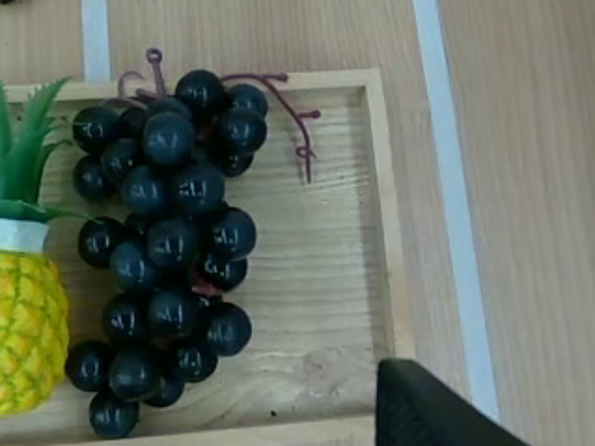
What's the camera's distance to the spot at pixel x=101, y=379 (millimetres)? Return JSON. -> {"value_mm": 288}
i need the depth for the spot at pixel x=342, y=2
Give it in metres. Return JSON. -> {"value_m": 0.358}
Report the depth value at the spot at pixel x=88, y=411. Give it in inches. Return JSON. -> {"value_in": 12.0}
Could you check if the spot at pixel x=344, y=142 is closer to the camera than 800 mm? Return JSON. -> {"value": true}
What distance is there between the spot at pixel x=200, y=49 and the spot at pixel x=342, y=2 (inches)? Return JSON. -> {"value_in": 3.0}
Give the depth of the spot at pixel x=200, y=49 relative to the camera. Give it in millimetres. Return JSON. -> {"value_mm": 345}
